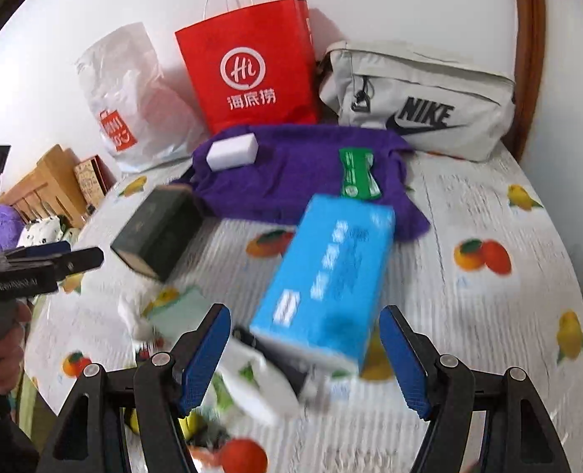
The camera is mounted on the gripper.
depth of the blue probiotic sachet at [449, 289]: Not in this picture.
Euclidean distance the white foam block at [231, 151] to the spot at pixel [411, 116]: 0.299 meters.
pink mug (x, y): No pink mug visible.
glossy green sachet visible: Yes.
